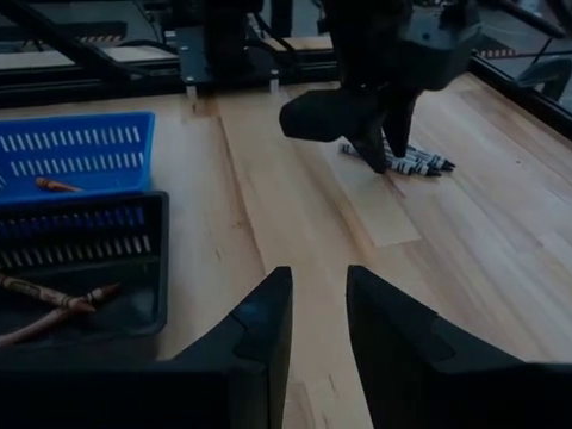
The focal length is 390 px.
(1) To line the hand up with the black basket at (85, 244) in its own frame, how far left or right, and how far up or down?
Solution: You'd move 15.1 centimetres to the left and 6.0 centimetres down.
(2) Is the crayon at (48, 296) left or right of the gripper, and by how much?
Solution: 16.1 centimetres to the left, roughly.
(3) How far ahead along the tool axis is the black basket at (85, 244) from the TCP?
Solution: The black basket at (85, 244): 15.4 centimetres.
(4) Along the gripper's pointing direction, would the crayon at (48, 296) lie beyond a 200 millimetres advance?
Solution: no
